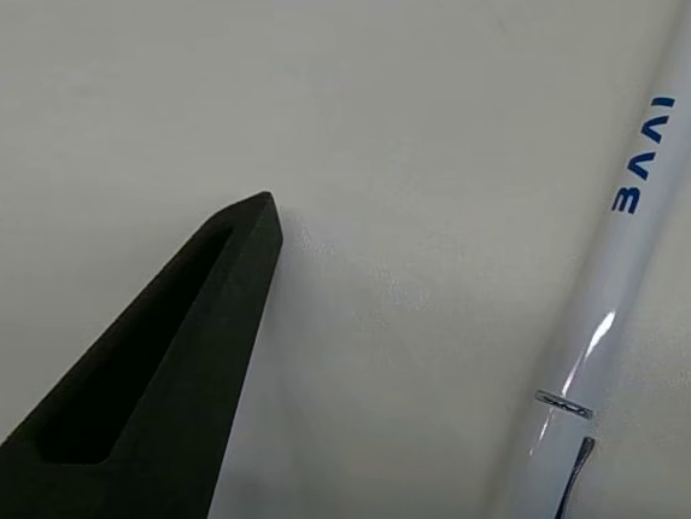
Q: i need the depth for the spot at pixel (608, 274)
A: 14.2 cm.
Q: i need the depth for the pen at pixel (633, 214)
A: 14.3 cm.
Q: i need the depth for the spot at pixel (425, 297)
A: 15.6 cm.
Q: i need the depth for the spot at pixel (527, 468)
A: 14.1 cm.
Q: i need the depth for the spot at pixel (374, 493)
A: 15.0 cm.
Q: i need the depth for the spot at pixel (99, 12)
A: 17.9 cm.
